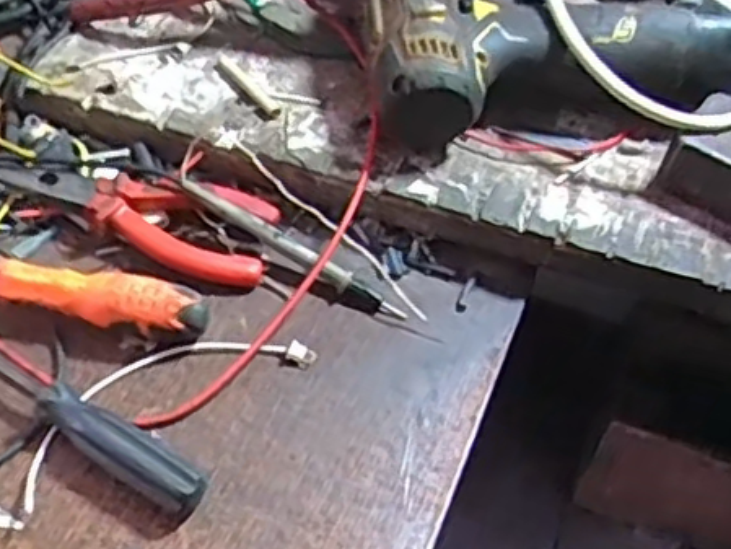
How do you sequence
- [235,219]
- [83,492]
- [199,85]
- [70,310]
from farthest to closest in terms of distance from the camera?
[199,85] > [235,219] > [70,310] > [83,492]

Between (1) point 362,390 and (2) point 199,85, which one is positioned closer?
(1) point 362,390

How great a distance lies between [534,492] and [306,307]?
1.00 m

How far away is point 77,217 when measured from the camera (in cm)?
45.2

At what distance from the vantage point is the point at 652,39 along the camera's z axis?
1.542 ft

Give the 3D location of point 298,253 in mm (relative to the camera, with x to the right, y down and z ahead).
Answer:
(-32, -10, 443)

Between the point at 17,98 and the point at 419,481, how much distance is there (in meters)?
0.30

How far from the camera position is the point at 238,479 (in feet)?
1.22

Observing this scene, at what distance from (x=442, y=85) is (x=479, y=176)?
0.179ft

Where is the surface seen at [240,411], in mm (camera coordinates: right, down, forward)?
(-54, 58, 394)

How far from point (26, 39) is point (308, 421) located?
319 millimetres

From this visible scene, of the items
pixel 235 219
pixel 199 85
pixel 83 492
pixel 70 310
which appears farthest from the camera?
pixel 199 85

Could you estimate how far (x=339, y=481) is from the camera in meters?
0.38

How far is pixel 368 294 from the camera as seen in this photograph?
0.44 m

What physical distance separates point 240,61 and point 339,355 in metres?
0.19

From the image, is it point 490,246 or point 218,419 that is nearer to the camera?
point 218,419

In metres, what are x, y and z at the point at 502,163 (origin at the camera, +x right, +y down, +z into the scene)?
(0.069, -0.056, 0.472)

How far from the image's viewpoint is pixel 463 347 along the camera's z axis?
0.43 m

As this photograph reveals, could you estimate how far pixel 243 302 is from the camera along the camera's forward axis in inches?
17.12

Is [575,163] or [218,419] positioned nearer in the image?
[218,419]

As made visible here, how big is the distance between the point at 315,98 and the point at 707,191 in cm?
20.5

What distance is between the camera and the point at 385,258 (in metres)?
0.46

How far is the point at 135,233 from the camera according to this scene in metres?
0.44
